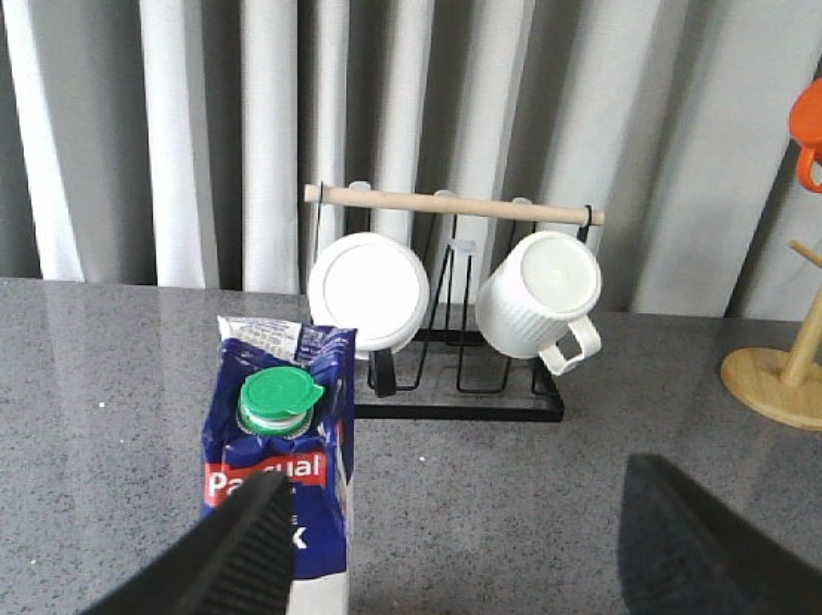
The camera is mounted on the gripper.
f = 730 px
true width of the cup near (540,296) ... 10 centimetres.
